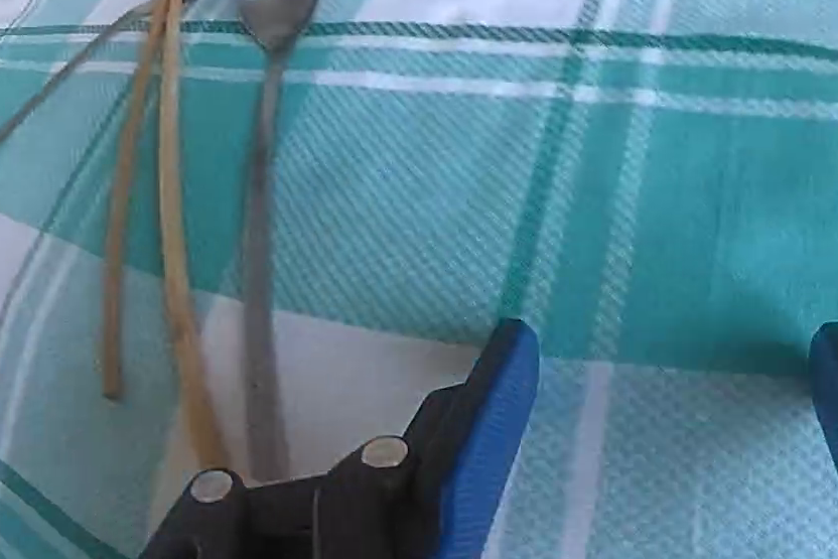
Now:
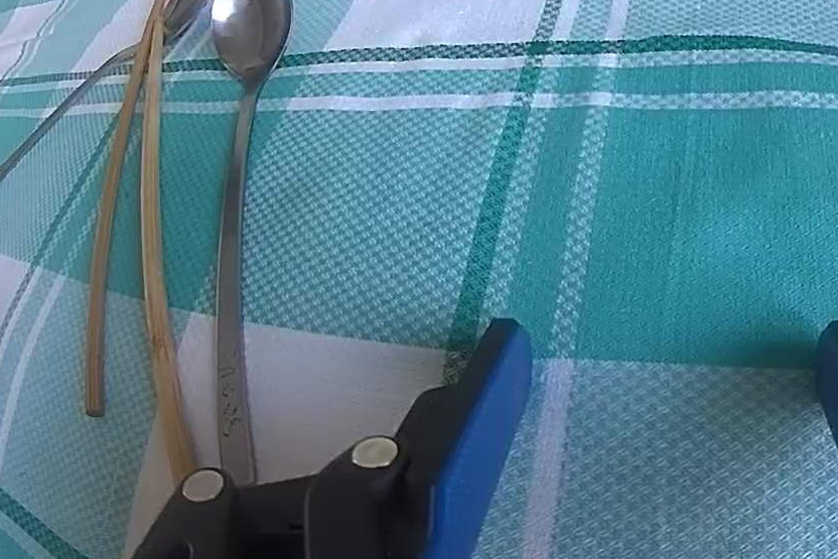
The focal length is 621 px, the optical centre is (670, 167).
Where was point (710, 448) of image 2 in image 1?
[745, 458]
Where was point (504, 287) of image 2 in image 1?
[545, 287]
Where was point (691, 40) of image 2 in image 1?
[736, 41]
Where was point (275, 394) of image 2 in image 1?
[307, 385]
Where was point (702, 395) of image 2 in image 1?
[740, 404]
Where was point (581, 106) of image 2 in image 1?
[625, 103]
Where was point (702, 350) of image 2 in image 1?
[741, 361]
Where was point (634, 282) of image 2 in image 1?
[676, 290]
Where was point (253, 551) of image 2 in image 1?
on the gripper
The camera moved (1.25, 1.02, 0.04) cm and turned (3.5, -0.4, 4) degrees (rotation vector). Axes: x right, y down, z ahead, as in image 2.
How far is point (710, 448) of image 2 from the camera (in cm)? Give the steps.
Same point in image 1: (745, 458)
Lens distortion: too large to triangulate
Depth by eye ≈ 10.9 cm
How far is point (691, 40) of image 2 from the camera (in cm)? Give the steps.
Same point in image 1: (736, 41)
Lens distortion: small
Corrected for the turn = (736, 41) rotated by (-3.5, 0.4, -4) degrees = (732, 76)
Shift in x = 732 − 691 = 41 px
Pixels from centre = 732 − 670 = 62 px
Depth = (focal length × move right − pixels from centre × move ahead) / shift = (621 × 1.25 − 62 × 0.04) / 41 = (776.25 − 2.48) / 41 = 773.77 / 41 = 18.9 cm
